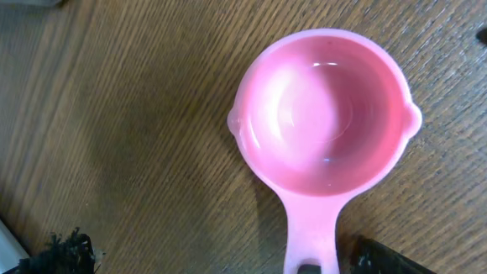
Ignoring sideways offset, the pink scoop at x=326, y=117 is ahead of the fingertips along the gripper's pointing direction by 1.6 centimetres.
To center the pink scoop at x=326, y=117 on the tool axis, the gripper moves 3.3 centimetres right and 4.3 centimetres up.
